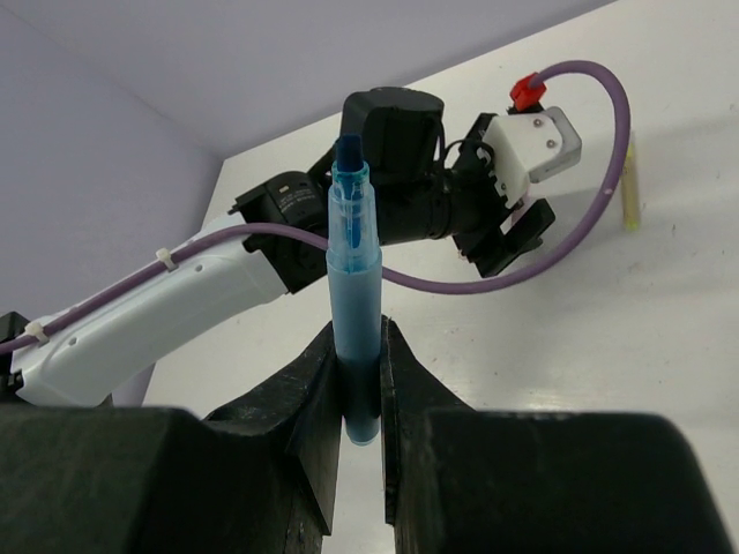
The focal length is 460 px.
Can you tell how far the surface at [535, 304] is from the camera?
about 45.8 centimeters
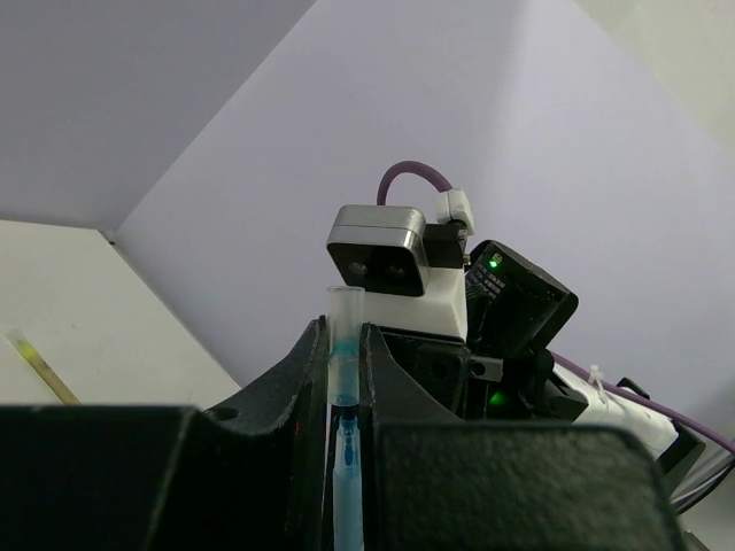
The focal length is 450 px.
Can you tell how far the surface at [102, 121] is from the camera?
about 65.7 centimeters
